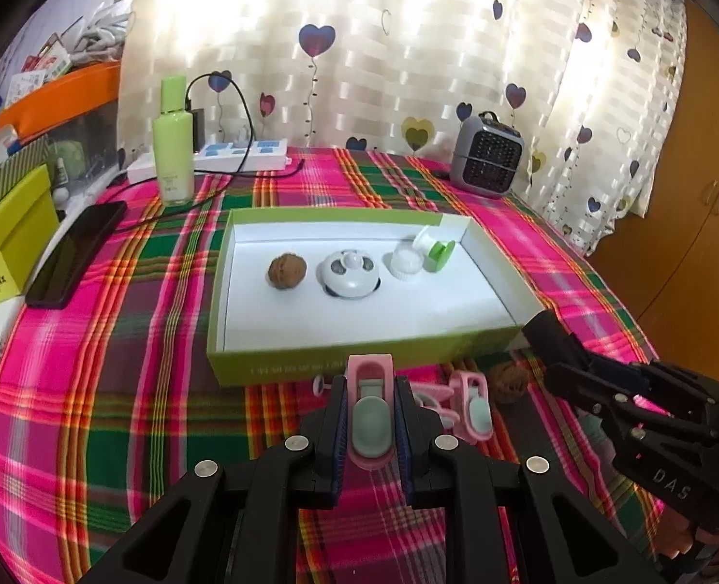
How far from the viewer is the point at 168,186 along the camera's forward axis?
0.27m

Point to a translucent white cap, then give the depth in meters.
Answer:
(406, 261), 0.245 meters

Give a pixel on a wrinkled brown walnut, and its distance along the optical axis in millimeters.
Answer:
(507, 387), 166 millimeters

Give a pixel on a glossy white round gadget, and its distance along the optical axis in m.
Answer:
[350, 273], 0.220 m

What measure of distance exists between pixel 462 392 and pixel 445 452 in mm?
99

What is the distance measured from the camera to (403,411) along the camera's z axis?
0.296ft

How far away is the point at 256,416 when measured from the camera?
149mm

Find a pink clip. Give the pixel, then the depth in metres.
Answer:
[371, 406], 0.105 metres

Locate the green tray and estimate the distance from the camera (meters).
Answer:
(297, 371), 0.160 meters

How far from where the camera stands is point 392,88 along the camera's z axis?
0.48 meters

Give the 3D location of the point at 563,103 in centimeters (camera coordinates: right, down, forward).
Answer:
(48.2, -46.8, 48.5)

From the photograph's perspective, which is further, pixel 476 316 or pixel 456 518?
pixel 476 316

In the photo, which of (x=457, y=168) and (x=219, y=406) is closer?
(x=219, y=406)

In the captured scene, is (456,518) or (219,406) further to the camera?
(219,406)

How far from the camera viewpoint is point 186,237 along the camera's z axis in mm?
252

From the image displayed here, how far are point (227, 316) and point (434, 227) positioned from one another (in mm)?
212

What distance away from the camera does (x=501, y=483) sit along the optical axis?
0.195 feet

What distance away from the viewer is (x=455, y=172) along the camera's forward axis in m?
0.44

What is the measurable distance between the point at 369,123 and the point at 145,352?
1.745 feet

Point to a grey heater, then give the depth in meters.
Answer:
(488, 162), 0.413 meters

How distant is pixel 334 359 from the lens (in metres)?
0.16

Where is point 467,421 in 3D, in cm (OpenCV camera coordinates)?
(6.0, 7.2, 14.7)

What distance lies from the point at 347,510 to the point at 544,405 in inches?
6.33
